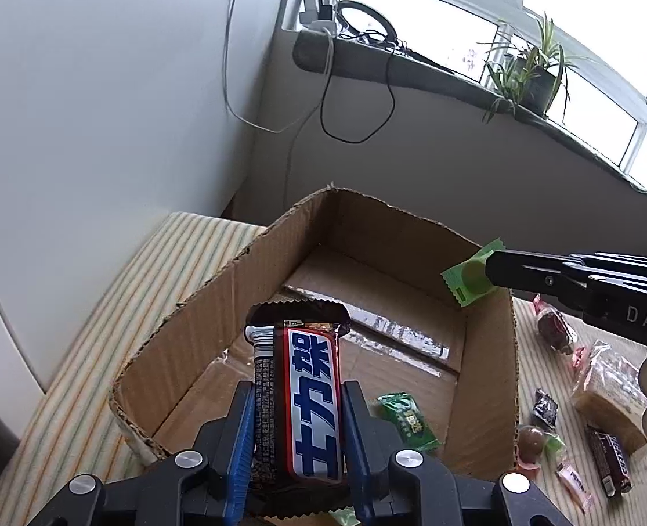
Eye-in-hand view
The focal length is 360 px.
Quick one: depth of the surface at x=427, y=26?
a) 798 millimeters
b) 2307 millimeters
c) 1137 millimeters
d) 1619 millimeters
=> c
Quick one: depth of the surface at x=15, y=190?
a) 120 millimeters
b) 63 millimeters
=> a
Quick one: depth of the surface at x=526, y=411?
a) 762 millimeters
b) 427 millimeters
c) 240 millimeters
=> c
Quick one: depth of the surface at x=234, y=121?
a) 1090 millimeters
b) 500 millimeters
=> b
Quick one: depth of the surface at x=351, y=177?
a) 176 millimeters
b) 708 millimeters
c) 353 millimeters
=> b
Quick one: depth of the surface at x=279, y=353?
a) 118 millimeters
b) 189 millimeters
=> a
